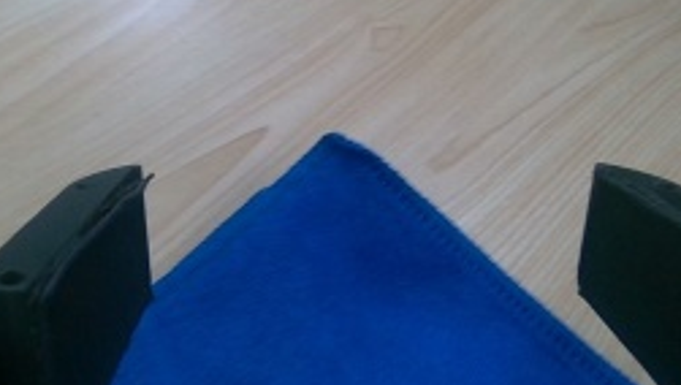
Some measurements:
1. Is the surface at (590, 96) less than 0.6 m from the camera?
yes
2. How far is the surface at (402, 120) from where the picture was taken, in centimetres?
23.0 cm.
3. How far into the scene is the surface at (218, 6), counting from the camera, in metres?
Estimated at 0.249 m.
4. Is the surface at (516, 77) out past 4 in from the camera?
yes
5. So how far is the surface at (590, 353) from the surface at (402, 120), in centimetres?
They're about 10.3 cm apart.
